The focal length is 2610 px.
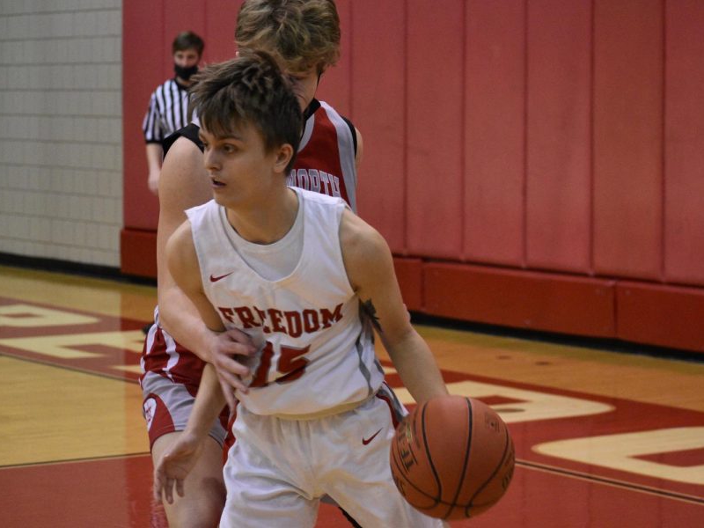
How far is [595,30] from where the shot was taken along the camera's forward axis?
1449 centimetres

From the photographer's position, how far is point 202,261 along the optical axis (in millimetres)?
4947

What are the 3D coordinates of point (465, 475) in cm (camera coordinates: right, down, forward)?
(20, 38, 463)

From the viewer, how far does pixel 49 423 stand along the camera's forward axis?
1088cm

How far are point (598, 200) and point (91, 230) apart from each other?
825 centimetres

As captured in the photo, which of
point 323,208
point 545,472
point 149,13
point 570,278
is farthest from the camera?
point 149,13

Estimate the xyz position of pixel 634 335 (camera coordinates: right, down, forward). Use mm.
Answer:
(1548, 392, 14277)

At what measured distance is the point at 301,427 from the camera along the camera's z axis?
503 centimetres

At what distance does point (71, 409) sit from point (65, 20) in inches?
437

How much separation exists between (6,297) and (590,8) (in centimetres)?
620

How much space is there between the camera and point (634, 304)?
1420cm

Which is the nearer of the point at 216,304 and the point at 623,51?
the point at 216,304

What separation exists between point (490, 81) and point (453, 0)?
0.64 m

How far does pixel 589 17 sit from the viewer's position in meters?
14.5

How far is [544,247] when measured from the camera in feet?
50.0

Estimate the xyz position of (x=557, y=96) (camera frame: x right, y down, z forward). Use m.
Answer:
(1.17, -0.96, 14.90)

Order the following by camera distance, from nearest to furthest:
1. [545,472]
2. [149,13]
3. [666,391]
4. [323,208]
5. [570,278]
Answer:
1. [323,208]
2. [545,472]
3. [666,391]
4. [570,278]
5. [149,13]

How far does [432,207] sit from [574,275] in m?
1.63

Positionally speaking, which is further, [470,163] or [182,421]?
[470,163]

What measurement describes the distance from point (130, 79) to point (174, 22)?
110 centimetres

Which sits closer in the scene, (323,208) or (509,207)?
(323,208)

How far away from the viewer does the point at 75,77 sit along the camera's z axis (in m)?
22.3

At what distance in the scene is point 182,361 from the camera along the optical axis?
19.2 feet
